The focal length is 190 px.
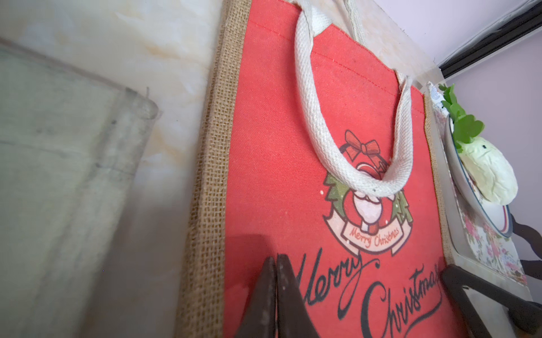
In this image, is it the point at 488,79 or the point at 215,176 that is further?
the point at 488,79

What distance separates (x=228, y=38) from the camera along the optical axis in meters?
0.124

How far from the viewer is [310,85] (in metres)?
0.130

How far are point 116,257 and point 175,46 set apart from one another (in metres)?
0.107

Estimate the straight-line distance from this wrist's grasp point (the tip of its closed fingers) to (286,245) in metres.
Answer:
0.015

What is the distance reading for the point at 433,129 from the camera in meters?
0.268

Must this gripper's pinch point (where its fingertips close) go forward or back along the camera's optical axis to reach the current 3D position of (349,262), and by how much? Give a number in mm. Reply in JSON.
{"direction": "forward", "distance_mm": 30}

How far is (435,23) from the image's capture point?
1.553 ft

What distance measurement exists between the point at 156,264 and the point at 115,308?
0.67 inches

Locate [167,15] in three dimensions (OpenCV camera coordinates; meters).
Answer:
(-0.065, -0.084, 0.116)

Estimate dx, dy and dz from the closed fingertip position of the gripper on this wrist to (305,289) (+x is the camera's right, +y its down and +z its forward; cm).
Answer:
(1.8, 1.7, 1.1)

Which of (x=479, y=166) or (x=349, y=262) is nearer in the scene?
(x=349, y=262)

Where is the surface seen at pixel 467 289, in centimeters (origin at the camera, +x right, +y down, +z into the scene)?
(17.9, 11.1, 17.5)

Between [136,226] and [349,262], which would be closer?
[136,226]

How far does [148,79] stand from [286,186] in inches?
3.68

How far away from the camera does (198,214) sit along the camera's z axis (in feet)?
0.292

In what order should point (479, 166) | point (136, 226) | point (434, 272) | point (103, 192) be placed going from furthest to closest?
1. point (479, 166)
2. point (434, 272)
3. point (136, 226)
4. point (103, 192)

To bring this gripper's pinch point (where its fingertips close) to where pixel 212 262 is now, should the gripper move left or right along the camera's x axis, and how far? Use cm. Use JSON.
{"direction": "left", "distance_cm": 2.8}

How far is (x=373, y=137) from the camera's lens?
0.595 ft

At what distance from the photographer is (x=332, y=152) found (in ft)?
0.418

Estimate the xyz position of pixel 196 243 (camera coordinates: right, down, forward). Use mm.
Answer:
(-34, 34, 85)

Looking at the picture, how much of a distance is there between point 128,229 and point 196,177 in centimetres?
3.3

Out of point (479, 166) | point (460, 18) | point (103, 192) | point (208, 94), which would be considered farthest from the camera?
point (460, 18)

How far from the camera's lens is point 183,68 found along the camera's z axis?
0.365ft

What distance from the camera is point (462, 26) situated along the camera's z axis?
48.5 centimetres

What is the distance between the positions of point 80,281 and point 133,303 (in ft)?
0.087
